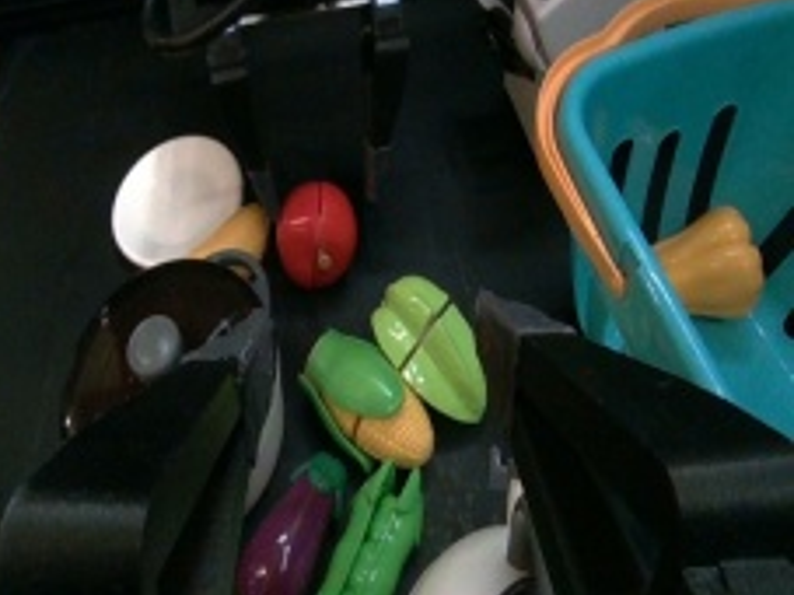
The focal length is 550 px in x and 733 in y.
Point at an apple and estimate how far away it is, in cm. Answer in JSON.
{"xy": [320, 229], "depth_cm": 35.6}
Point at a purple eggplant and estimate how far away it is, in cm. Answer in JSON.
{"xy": [285, 551], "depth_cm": 27.1}
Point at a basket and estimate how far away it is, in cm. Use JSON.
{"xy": [690, 166], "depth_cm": 32.1}
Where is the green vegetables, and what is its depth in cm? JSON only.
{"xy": [414, 362], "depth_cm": 31.3}
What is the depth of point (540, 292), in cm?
36.7
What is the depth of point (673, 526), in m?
0.072
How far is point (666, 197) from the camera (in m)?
0.330
